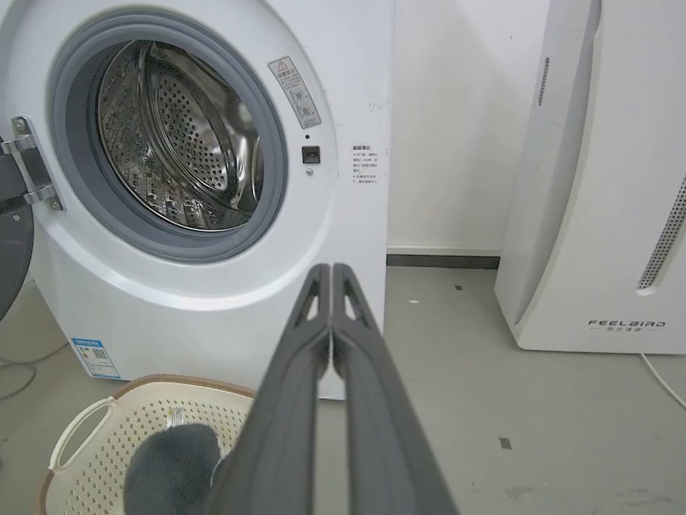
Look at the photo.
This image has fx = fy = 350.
What's the depth of point (138, 34) in this frame? (Unit: mm) A rough figure will do. Use a full sentence. Answer: From where the picture was taken, point (138, 34) is about 381 mm away.
For this image, is the camera closer to point (522, 109) or not, when compared with point (109, 204)? Return a boolean. Answer: False
Point (136, 96) further away than point (203, 465)? Return a boolean. Answer: True
Estimate how far from the lens point (141, 160) is. (Unit: mm) A rough figure will do. Tell me briefly. Answer: Point (141, 160) sits 768 mm from the camera.
Tell me how far into the scene point (146, 178) sits, measured from the camera. (Unit: mm) A rough figure will do. Tell me briefly. Answer: Judging by eye, point (146, 178) is 763 mm from the camera.
Based on this photo, what's the distance between point (203, 465) and point (141, 160)? (Unit: mm) A rough figure will do. Use a full sentence. Answer: The real-world distance between point (203, 465) and point (141, 160) is approximately 644 mm.
Measure the straight-line distance from point (146, 178) to point (522, 109). (Unit: mm) A rough figure will do. Tell me briefly. Answer: From point (146, 178) to point (522, 109) it is 871 mm.
